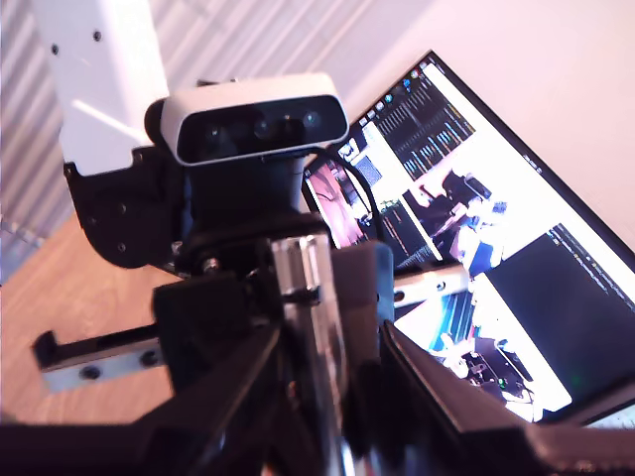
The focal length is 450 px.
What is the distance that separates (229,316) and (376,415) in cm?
5.9

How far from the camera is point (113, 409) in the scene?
498mm

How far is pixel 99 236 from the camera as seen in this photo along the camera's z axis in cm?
26.1

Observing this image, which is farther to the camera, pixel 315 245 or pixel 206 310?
pixel 206 310

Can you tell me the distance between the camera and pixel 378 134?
2.779 feet

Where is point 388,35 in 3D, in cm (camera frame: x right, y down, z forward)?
(12.3, -38.7, 86.3)

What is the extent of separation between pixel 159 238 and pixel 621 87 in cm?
72.6

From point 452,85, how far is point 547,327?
42.9cm

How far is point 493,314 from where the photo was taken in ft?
2.04

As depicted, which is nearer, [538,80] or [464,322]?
[464,322]

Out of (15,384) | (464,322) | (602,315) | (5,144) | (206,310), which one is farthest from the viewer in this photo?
(5,144)

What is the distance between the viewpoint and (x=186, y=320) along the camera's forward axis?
0.15 metres

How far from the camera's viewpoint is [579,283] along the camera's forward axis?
56.9 cm

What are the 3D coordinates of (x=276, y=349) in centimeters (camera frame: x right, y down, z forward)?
(-1.2, 2.8, 11.4)

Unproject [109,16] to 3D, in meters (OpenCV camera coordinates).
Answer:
(-0.117, -0.122, 0.249)

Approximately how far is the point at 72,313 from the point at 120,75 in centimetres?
38.2

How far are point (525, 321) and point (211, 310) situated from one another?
1.784 feet

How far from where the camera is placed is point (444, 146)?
0.75 metres

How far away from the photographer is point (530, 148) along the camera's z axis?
0.67m

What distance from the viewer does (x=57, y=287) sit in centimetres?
54.6

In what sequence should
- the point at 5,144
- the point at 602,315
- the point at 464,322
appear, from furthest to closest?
the point at 5,144, the point at 464,322, the point at 602,315

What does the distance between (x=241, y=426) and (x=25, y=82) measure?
89.3cm

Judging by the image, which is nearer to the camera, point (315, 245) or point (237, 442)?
point (237, 442)
